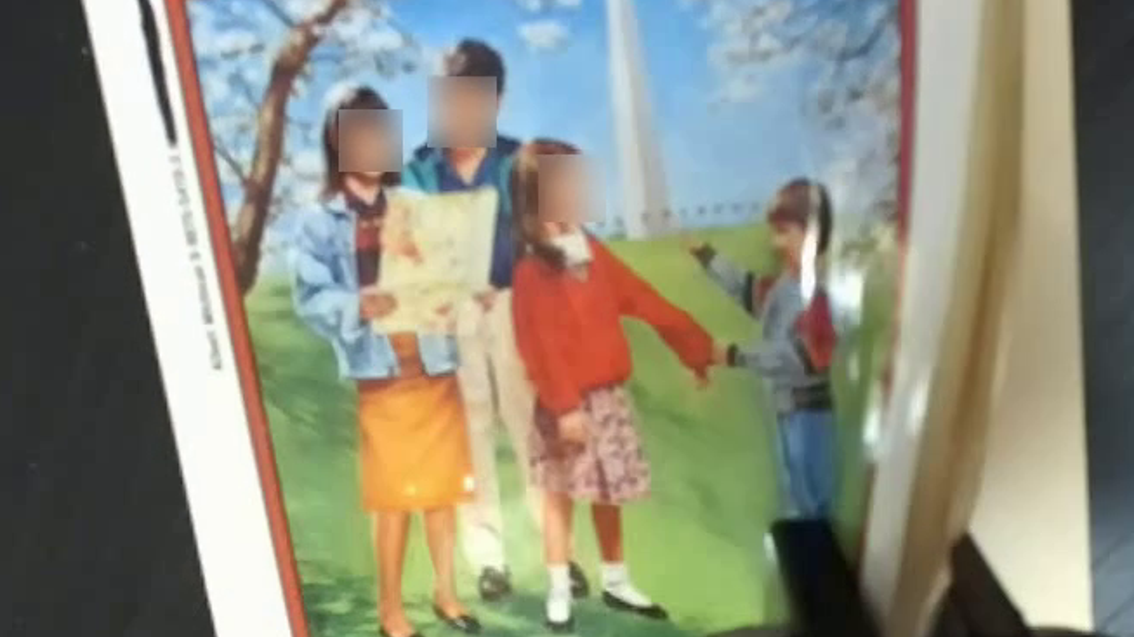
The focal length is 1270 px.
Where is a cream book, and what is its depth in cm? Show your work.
Position in the image: (580, 118)
Endpoints: (161, 360), (1070, 180)
Apparent size = √((1070 − 161)² + (360 − 180)²) = 927 px
Real size ≈ 13.9 cm
Depth = focal length × real size ÷ apparent size = 1270 × 13.9 ÷ 927 = 19.0 cm
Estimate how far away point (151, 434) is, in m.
0.206
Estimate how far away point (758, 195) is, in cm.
17.8
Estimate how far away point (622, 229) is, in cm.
18.1
